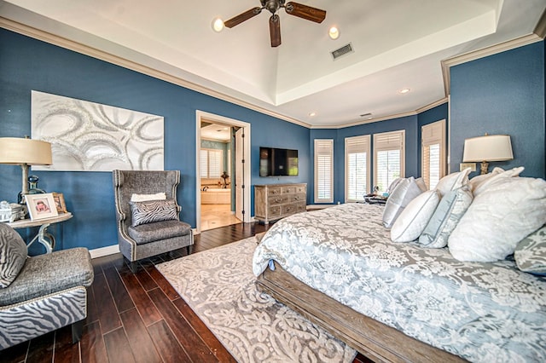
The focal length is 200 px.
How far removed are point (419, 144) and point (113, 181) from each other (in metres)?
6.51

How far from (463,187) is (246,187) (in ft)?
13.7

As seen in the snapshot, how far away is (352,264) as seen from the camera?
1271 millimetres

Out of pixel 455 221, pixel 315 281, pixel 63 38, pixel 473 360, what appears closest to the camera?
pixel 473 360

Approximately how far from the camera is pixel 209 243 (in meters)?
3.42

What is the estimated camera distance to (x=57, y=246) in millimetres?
2576

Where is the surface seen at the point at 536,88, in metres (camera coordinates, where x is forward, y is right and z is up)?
(2.35, 3.06, 1.09)

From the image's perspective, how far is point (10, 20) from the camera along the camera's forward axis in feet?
7.45

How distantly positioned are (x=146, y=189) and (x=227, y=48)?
2.65 metres

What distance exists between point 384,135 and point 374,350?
19.1 ft

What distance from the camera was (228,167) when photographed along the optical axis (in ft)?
31.9

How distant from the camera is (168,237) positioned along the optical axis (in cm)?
263

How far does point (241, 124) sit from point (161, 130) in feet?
5.96

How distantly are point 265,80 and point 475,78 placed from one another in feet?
11.2

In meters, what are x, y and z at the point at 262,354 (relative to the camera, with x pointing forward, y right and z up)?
(1.33, -0.07, -1.14)

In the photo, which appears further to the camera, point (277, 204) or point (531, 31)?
point (277, 204)

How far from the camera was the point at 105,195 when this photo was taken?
9.61ft

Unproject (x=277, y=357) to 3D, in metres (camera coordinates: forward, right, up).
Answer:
(1.31, 0.03, -1.14)

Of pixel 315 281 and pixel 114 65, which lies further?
pixel 114 65

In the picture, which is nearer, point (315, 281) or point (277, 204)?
point (315, 281)

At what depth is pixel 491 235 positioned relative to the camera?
1.01 metres

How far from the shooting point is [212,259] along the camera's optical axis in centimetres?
275

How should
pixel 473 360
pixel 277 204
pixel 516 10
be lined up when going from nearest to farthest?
pixel 473 360
pixel 516 10
pixel 277 204
